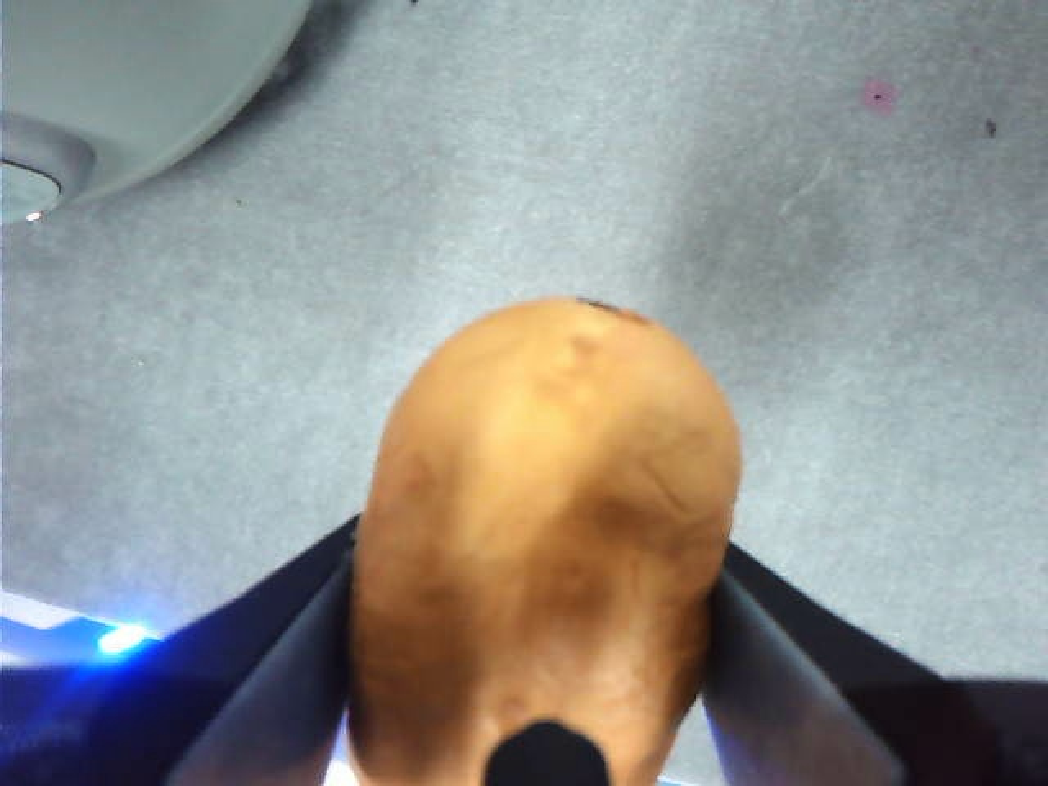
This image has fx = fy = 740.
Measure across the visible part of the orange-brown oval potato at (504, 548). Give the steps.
Physical size ≈ 5.0 cm
Endpoints: (361, 521), (710, 587)
Apparent size = √((710 − 361)² + (587 − 521)²) = 355 px
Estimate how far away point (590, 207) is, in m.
0.263
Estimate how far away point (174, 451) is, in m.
0.290
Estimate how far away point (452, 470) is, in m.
0.091
